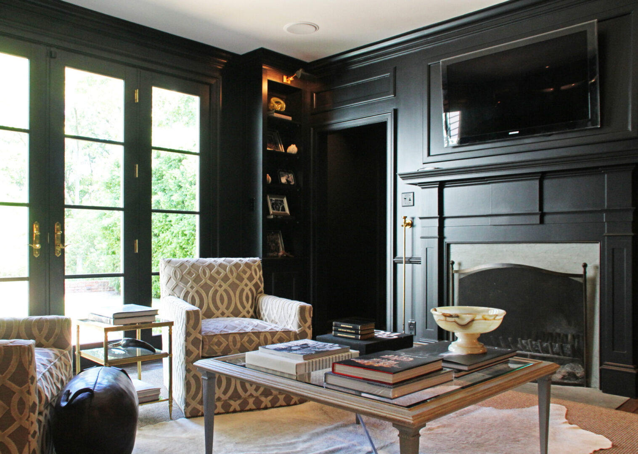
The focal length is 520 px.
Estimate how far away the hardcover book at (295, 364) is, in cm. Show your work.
Edges: (245, 356), (358, 356)
True span ≈ 35.8 cm
Span in pixels = 358 - 245 = 113 px
Depth = focal length × true span / span in pixels = 520 × 35.8 / 113 = 164.7 cm
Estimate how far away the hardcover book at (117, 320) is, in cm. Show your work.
Edges: (88, 318), (155, 320)
True span ≈ 34.2 cm
Span in pixels = √((155 - 88)² + (320 - 318)²) = 67 px
Depth = focal length × true span / span in pixels = 520 × 34.2 / 67 = 265.4 cm
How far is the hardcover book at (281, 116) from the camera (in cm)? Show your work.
Edges: (268, 112), (291, 117)
True span ≈ 20.7 cm
Span in pixels = √((291 - 268)² + (117 - 112)²) = 24 px
Depth = focal length × true span / span in pixels = 520 × 20.7 / 24 = 448.5 cm
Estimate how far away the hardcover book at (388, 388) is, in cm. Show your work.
Edges: (324, 382), (452, 380)
True span ≈ 35.2 cm
Span in pixels = √((452 - 324)² + (382 - 380)²) = 128 px
Depth = focal length × true span / span in pixels = 520 × 35.2 / 128 = 143.0 cm
